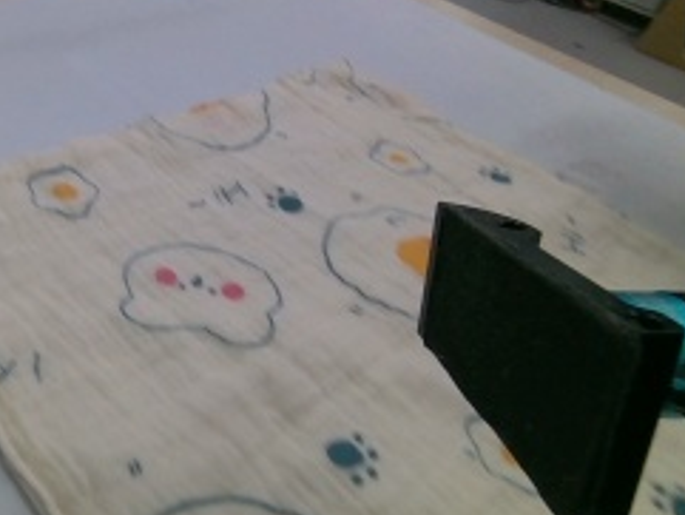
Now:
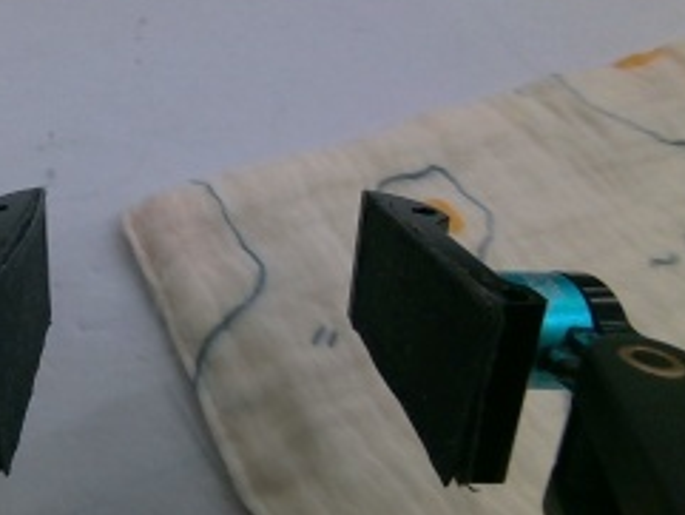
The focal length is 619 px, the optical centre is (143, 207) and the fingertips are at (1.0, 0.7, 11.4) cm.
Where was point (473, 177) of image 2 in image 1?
[91, 171]
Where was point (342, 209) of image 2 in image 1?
[3, 191]
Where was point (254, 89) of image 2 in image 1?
out of view
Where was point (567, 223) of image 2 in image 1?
[144, 190]
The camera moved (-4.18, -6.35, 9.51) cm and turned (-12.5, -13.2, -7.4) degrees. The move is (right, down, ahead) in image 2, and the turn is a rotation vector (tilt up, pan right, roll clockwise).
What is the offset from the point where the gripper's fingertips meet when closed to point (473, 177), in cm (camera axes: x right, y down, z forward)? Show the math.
Same point in image 1: (91, 171)
Lens distortion: small
Without the rotation = (91, 171) rotated by (12.5, 13.2, 7.4) degrees = (250, 33)
Shift in x = 250 - 473 = -223 px
Pixels from centre = 250 - 143 = 107 px
Depth = (focal length * move right - pixels from centre * move ahead) / shift = (619 * (-4.18) - 107 * 9.51) / (-223) = (-2587.42 - 1017.57) / (-223) = -3604.99 / (-223) = 16.2 cm
Right of the camera = (x - centre x) * depth / focal length = (473 - 143) * 16.2 / 619 = 8.6 cm
Down from the camera = (y - centre y) * depth / focal length = (177 - 207) * 16.2 / 619 = -0.8 cm
From the fingertips = (right, down, depth) - fingertips = (8.6, -0.8, 16.2) - (1.0, 0.7, 11.4) = (7.6, -1.5, 4.8) cm
Between the fingers? no
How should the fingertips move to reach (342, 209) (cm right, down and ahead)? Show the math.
Same point in image 1: (3, 191)
Lens distortion: small
Without the rotation = (3, 191) rotated by (12.5, 13.2, 7.4) degrees = (158, 46)
Shift in x = 158 - 342 = -184 px
Pixels from centre = 158 - 143 = 15 px
Depth = (focal length * move right - pixels from centre * move ahead) / shift = (619 * (-4.18) - 15 * 9.51) / (-184) = (-2587.42 - 142.65) / (-184) = -2730.07 / (-184) = 14.8 cm
Right of the camera = (x - centre x) * depth / focal length = (342 - 143) * 14.8 / 619 = 4.8 cm
Down from the camera = (y - centre y) * depth / focal length = (209 - 207) * 14.8 / 619 = 0.0 cm
From the fingertips = (right, down, depth) - fingertips = (4.8, 0.0, 14.8) - (1.0, 0.7, 11.4) = (3.8, -0.7, 3.4) cm
Between the fingers? no
